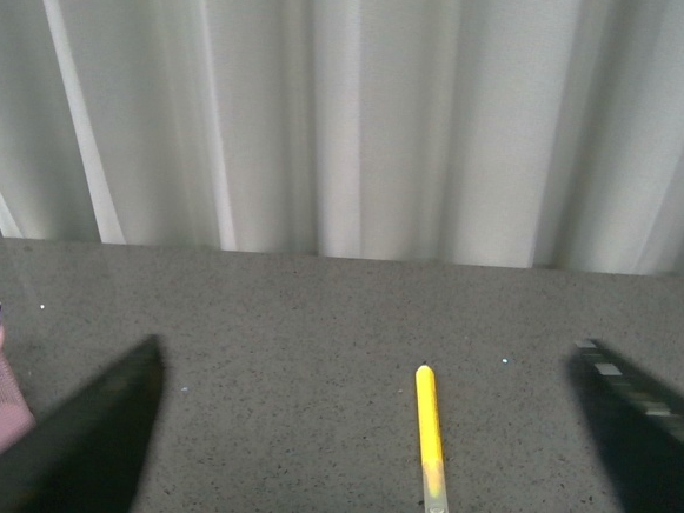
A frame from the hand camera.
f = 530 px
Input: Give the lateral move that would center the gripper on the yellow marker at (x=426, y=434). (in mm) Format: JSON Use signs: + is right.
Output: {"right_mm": 80}
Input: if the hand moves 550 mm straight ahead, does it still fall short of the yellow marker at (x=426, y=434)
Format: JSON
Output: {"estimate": false}
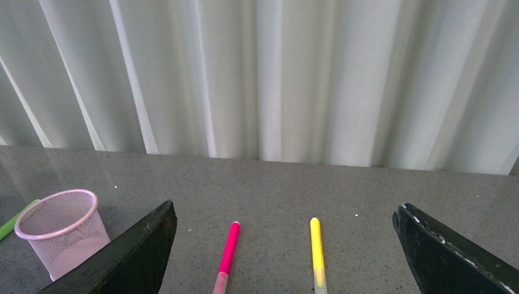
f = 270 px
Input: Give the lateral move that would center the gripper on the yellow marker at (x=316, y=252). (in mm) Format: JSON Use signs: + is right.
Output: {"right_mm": 80}
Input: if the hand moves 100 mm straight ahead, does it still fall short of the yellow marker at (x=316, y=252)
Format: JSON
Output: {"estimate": true}
